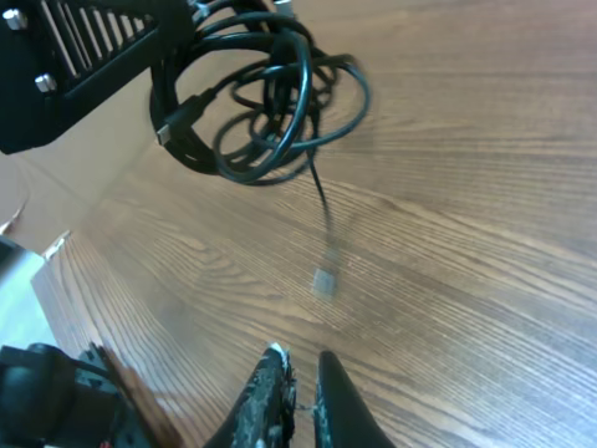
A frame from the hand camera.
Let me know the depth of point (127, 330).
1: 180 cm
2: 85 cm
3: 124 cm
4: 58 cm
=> 4
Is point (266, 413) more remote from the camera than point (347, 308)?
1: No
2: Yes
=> 1
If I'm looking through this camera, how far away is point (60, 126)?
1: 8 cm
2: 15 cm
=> 2
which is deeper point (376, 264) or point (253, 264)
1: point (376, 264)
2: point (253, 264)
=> 2
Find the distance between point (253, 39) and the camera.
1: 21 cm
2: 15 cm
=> 1
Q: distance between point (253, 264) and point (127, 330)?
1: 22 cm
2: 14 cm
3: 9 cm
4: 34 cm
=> 1
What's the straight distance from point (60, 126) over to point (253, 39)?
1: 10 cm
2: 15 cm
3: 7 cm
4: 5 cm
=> 1
